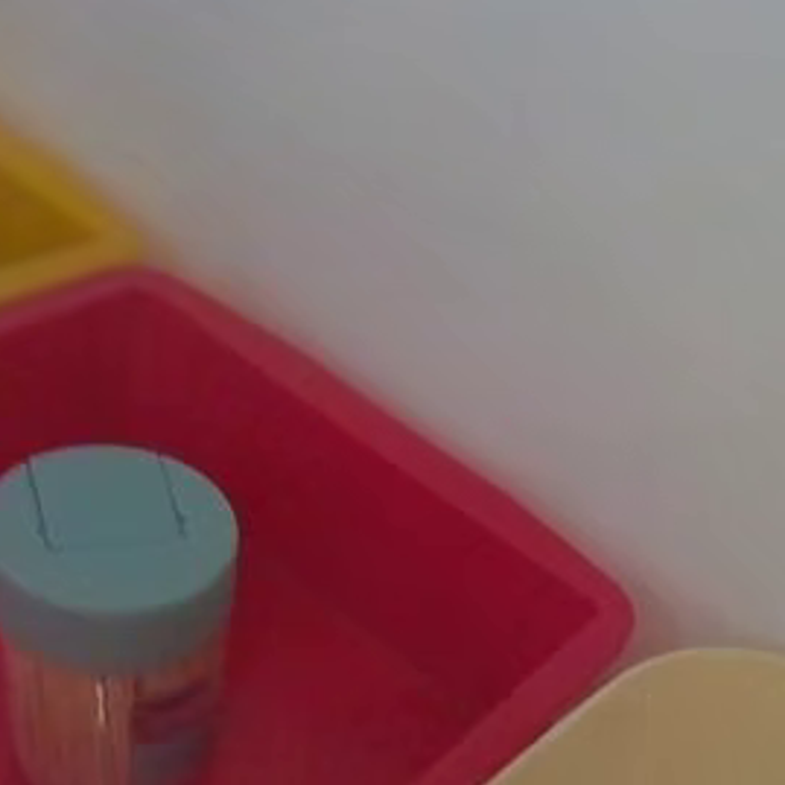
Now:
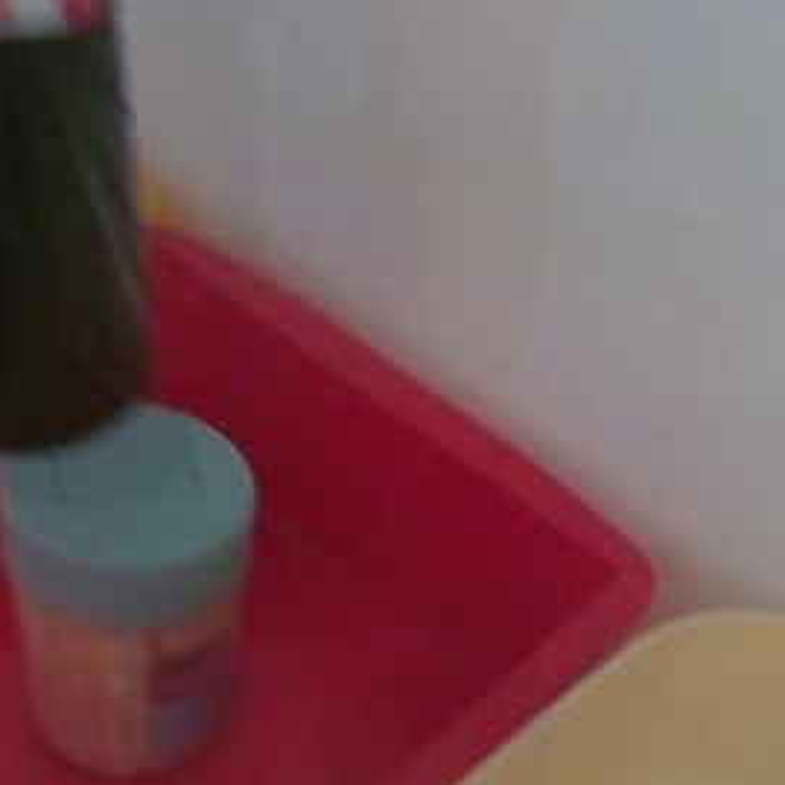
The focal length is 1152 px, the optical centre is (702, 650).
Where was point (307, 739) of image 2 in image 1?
[291, 777]
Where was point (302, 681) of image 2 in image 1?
[285, 718]
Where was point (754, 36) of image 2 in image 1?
[730, 89]
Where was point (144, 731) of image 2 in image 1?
[128, 771]
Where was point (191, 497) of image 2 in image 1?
[175, 543]
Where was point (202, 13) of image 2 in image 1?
[186, 58]
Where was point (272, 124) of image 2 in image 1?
[256, 166]
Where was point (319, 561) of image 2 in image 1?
[302, 598]
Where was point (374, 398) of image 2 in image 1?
[357, 438]
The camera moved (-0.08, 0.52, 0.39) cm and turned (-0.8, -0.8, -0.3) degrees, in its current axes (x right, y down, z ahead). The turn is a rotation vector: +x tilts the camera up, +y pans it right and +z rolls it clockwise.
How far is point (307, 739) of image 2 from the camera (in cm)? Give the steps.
In image 1: (291, 777)
Lens distortion: small
With the camera's turn undone = (291, 777) rotated by (0.8, 0.8, 0.3) degrees = (309, 758)
Disparity in y = 758 - 739 = 19 px
Pixels from centre = 758 - 650 = 108 px
Depth = (focal length · move down - pixels from centre · move ahead) / disparity = (1152 · 0.52 - 108 · 0.39) / 19 = (599.04 - 42.12) / 19 = 556.92 / 19 = 29.3 cm
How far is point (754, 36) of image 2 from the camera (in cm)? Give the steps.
In image 1: (730, 89)
Lens distortion: small
With the camera's turn undone = (730, 89) rotated by (0.8, 0.8, 0.3) degrees = (749, 69)
Disparity in y = 69 - 36 = 33 px
Pixels from centre = 69 - 650 = -581 px
Depth = (focal length · move down - pixels from centre · move ahead) / disparity = (1152 · 0.52 - (-581) · 0.39) / 33 = (599.04 - (-226.59)) / 33 = 825.63 / 33 = 25.0 cm
